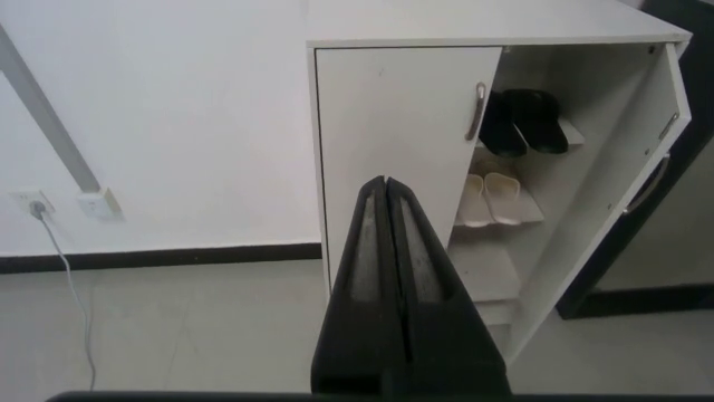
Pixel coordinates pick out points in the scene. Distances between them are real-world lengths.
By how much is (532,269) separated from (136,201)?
90.1cm

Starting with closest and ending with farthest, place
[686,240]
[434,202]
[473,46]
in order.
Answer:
1. [473,46]
2. [434,202]
3. [686,240]

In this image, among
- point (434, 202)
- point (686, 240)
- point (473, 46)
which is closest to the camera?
point (473, 46)

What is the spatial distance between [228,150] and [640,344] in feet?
3.546

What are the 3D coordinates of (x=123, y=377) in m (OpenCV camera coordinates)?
(-0.515, 0.384, 0.806)

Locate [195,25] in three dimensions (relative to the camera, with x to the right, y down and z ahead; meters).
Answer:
(-0.264, -0.298, 0.602)

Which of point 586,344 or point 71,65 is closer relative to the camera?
point 71,65

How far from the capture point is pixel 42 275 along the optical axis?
38.14 inches

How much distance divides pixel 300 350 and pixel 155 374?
0.323 m

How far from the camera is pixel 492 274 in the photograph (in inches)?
33.91

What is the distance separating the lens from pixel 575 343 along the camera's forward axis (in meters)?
0.886

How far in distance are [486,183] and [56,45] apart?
822 mm

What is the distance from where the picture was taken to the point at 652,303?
0.944 metres

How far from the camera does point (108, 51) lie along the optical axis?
24.39 inches

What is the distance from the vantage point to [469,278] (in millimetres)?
848

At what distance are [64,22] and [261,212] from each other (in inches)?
19.68

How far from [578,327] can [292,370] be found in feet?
2.333

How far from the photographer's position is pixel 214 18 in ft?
1.962

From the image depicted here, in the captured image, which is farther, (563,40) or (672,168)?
(672,168)

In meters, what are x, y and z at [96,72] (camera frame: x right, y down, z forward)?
(-0.456, -0.234, 0.641)

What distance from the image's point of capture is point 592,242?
60.3 centimetres

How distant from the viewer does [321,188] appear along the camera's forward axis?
0.527 m

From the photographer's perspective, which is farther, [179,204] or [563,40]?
[179,204]
